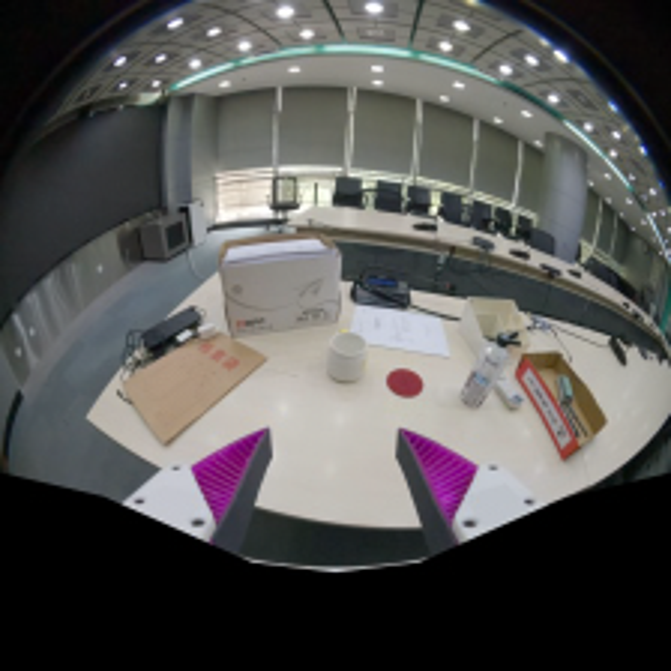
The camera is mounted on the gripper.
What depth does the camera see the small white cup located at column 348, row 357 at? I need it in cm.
approximately 55.4 centimeters
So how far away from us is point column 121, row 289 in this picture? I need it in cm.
approximately 262.1 centimeters
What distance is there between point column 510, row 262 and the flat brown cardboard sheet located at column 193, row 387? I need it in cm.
approximately 224.0 centimeters
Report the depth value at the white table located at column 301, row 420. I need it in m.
approximately 0.506 meters
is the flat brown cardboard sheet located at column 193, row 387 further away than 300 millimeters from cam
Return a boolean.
true
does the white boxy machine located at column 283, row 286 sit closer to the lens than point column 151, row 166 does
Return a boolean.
true
